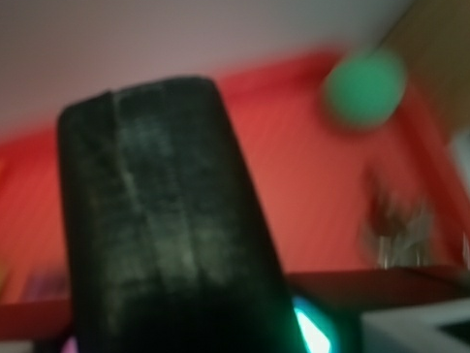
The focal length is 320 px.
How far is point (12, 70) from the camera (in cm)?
14.6
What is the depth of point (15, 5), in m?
0.12
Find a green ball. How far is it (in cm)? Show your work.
Pixel: (363, 88)
Endpoints: (341, 61), (393, 112)
Size in pixels = sqrt((393 - 341)^2 + (112 - 61)^2) = 73 px
Actual size ≈ 4.0 cm
Distance from the camera = focal length * actual size / size in pixels = 320 * 4.0 / 73 = 17.5 cm
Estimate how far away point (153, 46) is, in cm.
15.6
